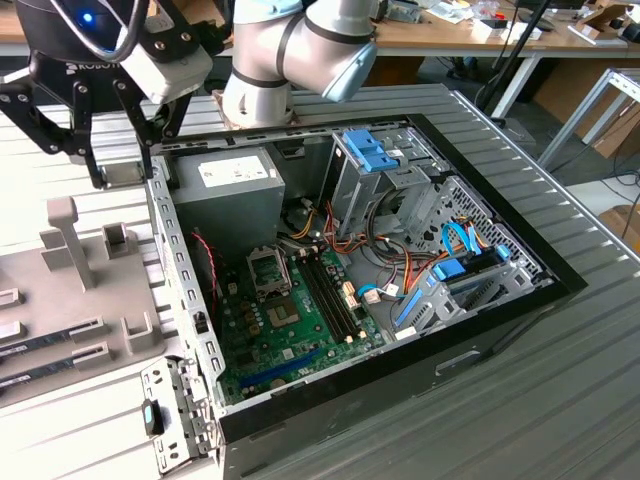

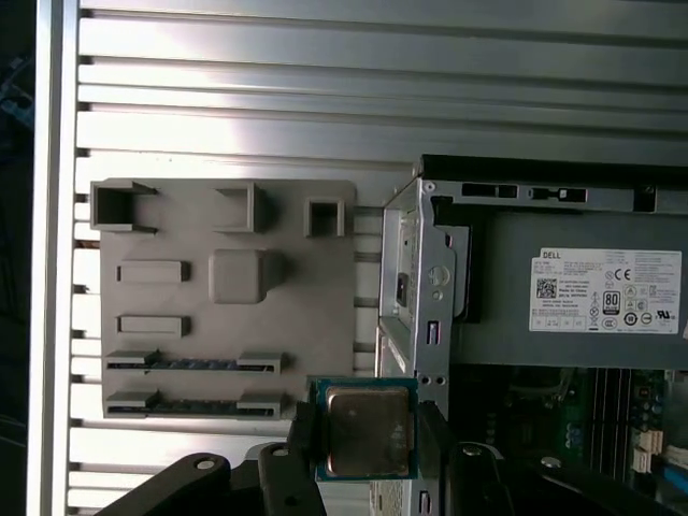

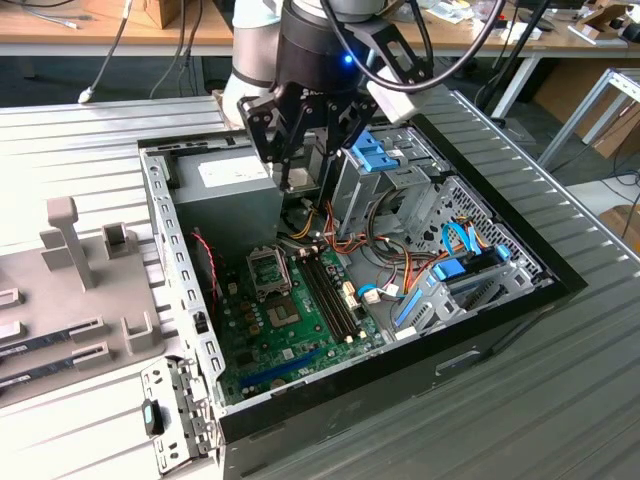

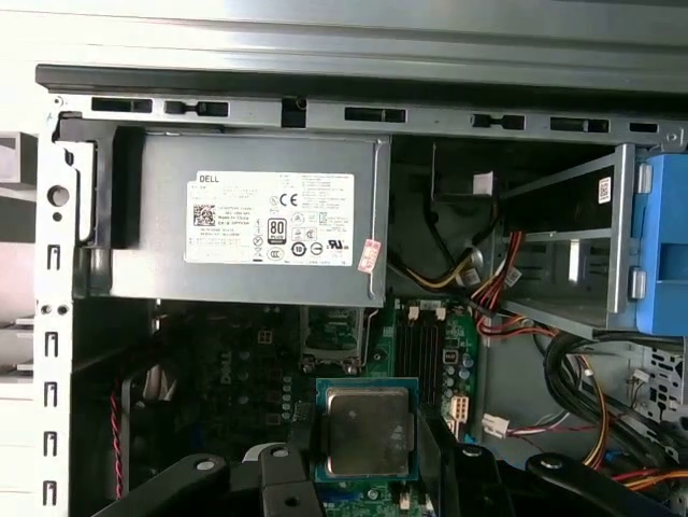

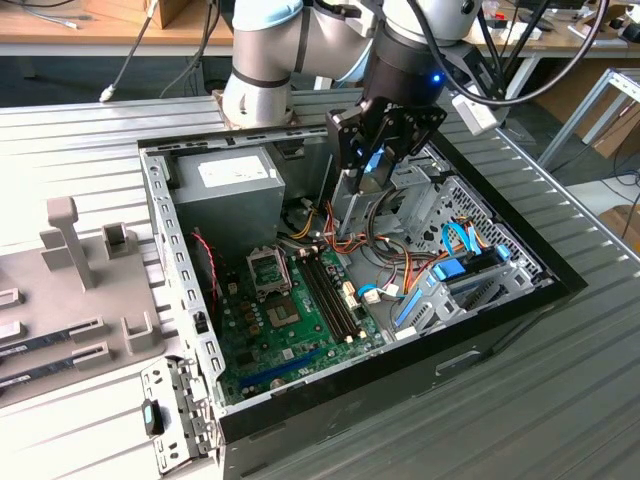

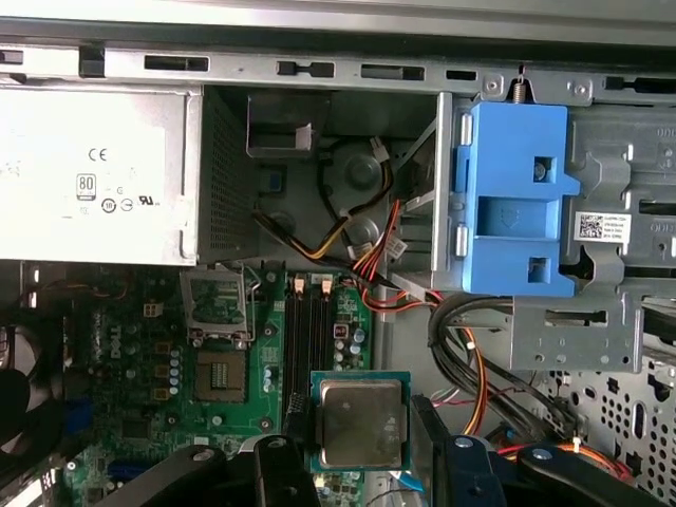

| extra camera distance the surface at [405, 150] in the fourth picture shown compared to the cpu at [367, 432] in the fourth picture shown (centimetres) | 7.6 |
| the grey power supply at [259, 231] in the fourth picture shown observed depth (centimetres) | 19.8 |
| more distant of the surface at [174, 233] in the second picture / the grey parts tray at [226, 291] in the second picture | surface at [174, 233] in the second picture |
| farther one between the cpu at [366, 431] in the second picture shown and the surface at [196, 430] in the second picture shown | surface at [196, 430] in the second picture shown |
